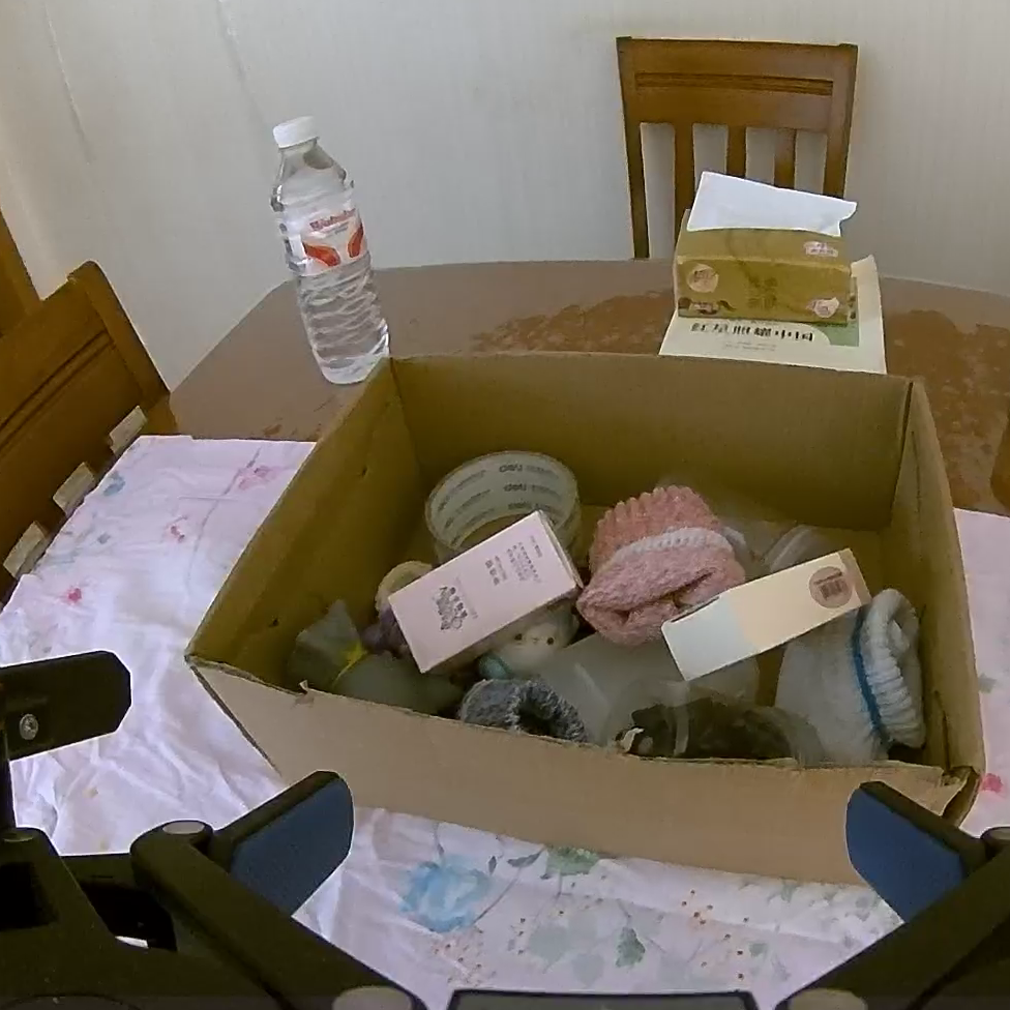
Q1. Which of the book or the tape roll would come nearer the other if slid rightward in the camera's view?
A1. The tape roll

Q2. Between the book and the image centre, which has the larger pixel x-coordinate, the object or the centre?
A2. The object

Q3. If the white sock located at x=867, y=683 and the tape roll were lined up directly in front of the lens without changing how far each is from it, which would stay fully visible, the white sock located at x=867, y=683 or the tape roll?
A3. The white sock

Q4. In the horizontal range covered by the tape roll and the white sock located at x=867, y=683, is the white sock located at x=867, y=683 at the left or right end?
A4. Right

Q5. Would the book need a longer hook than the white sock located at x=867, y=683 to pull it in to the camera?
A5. Yes

